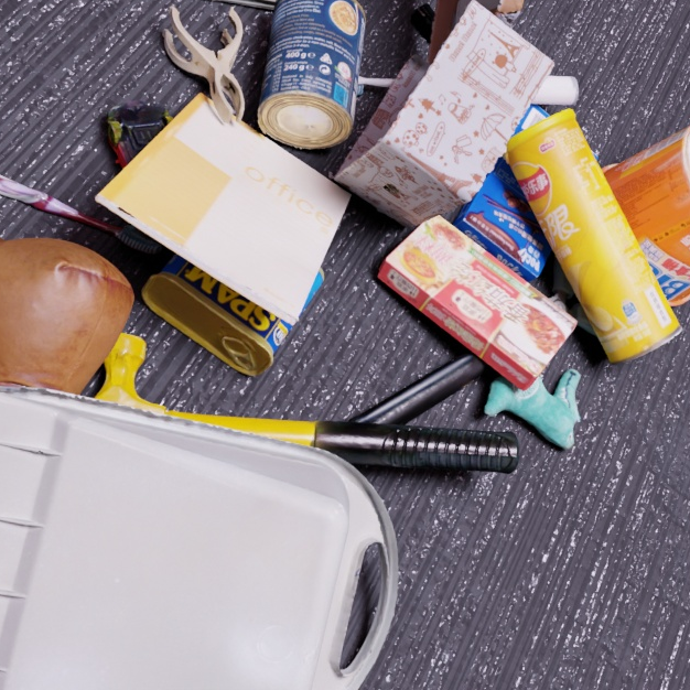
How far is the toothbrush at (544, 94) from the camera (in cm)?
89.2
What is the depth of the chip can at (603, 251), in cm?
86.3
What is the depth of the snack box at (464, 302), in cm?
81.9
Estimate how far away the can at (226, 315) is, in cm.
72.9
